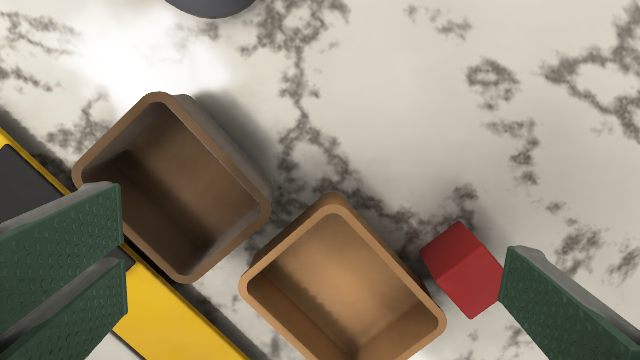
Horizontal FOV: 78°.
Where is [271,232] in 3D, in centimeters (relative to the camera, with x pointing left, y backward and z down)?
(3.8, -30.8, 4.1)

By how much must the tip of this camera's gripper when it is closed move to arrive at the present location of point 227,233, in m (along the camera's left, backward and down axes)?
(0.066, -0.121, 0.004)

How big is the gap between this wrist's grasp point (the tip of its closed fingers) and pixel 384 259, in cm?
10.4

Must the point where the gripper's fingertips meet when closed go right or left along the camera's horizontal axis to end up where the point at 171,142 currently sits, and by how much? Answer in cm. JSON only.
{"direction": "left", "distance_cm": 10.6}

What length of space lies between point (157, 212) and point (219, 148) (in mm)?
88

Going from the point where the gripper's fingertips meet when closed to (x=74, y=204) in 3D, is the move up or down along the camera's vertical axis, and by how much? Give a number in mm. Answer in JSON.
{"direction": "up", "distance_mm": 27}

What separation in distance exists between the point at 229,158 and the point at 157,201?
0.300 feet

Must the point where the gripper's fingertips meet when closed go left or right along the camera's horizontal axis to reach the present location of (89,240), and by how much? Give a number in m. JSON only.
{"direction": "left", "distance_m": 0.082}

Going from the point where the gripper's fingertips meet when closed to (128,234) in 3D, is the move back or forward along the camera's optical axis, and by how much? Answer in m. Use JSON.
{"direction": "forward", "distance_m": 0.083}

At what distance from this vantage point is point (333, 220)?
0.302 m

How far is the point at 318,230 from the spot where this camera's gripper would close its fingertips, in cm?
13.2

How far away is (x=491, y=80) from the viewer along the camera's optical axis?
27.8 cm

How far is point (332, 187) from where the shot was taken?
299 millimetres

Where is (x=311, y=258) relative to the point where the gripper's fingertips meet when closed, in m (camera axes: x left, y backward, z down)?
(0.004, -0.137, 0.026)

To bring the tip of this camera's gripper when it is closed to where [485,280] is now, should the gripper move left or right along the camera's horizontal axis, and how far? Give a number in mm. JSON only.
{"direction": "right", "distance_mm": 112}

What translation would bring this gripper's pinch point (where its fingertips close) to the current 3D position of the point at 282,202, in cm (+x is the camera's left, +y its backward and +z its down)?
(2.6, -13.0, -1.8)

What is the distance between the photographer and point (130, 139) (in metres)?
0.272

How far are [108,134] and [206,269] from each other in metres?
0.104

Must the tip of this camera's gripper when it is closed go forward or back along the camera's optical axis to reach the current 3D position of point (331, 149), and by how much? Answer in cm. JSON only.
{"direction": "forward", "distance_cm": 11.9}

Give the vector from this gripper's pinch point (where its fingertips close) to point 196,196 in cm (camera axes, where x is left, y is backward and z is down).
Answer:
(9.1, -12.6, -2.3)
